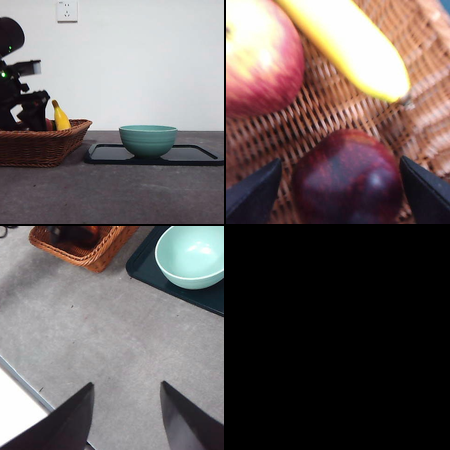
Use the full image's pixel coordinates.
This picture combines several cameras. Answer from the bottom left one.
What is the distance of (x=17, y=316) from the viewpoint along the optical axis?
473 millimetres

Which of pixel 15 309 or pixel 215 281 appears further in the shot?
pixel 15 309

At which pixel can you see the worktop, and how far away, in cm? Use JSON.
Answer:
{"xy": [112, 341], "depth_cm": 37.1}

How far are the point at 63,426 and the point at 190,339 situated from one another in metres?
0.281

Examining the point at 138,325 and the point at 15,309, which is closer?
the point at 138,325

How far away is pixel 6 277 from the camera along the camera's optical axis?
21.26 inches

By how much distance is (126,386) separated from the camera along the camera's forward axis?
1.087 feet

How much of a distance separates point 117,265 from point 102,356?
0.620 feet

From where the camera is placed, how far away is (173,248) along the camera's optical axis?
14.73 inches

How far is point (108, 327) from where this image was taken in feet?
1.266

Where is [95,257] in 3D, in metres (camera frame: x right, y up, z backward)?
(-0.028, 0.137, -0.386)

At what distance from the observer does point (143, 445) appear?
11.50 inches

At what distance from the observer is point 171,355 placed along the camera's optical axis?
0.327 m

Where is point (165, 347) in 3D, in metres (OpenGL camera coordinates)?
(0.080, -0.015, -0.335)

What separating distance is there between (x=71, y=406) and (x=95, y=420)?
248 millimetres

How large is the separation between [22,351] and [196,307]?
0.314 m

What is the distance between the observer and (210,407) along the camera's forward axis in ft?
0.926

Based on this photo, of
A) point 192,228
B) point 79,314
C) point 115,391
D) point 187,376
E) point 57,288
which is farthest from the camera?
point 57,288
